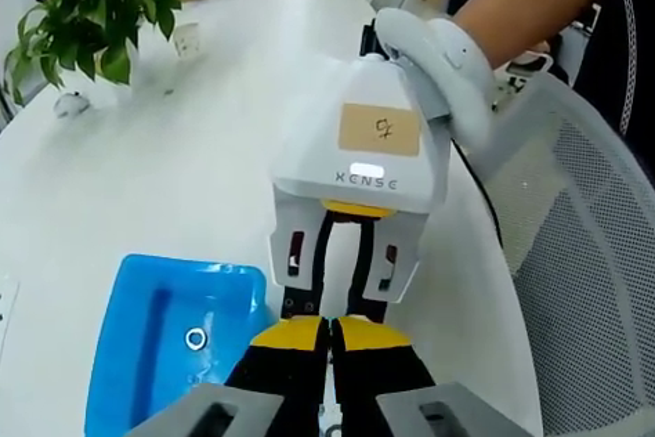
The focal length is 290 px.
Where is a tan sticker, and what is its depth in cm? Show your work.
Position in the image: (379, 129)
Edge pixels: (340, 126), (419, 133)
Apparent size = sqrt((419 - 340)^2 + (133 - 126)^2) = 79 px
Real size ≈ 2.5 cm
Distance from the camera = focal length * real size / apparent size = 290 * 2.5 / 79 = 9.2 cm
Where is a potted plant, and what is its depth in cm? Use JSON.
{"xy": [111, 18], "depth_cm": 28.5}
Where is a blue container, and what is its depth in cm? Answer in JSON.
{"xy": [181, 318], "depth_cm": 20.5}
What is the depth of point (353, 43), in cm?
64.7
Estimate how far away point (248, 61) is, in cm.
56.5
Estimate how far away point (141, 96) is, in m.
0.478
